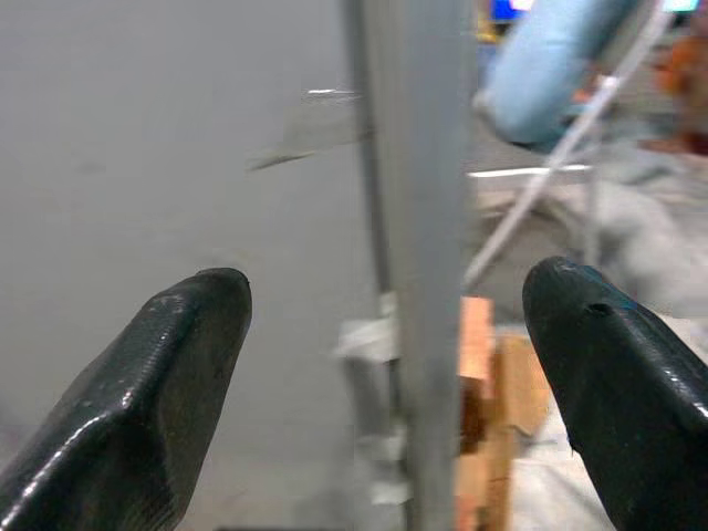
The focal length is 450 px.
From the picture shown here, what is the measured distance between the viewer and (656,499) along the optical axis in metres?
0.062

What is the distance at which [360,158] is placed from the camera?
7.27 inches

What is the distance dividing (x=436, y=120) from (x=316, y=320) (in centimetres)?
13.4

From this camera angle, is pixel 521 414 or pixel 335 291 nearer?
pixel 335 291

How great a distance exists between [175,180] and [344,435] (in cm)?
22.7

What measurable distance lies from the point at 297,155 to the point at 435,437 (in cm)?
23.8

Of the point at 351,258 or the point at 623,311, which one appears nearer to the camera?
the point at 623,311

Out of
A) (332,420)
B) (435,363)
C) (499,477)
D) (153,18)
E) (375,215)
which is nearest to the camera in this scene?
(153,18)

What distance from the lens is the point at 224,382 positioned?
8.6cm

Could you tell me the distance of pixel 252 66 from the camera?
165 millimetres

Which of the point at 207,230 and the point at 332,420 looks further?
the point at 332,420

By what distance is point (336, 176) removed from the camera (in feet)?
0.629

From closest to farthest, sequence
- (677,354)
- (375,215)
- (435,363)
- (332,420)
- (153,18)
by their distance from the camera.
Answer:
(677,354) < (153,18) < (375,215) < (435,363) < (332,420)

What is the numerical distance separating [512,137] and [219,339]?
1.039 metres

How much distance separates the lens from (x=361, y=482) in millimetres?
390

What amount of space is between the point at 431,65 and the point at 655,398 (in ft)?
0.429

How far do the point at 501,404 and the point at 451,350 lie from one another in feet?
2.314

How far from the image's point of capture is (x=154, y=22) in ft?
0.526

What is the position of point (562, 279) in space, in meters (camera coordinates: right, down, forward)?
(0.039, 0.003, 0.086)

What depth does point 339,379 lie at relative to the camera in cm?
29.2

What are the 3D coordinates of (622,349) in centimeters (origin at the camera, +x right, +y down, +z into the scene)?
(4.0, 1.3, 6.7)

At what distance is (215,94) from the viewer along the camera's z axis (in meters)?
0.175

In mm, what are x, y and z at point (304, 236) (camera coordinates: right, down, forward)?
(-26, -14, 216)
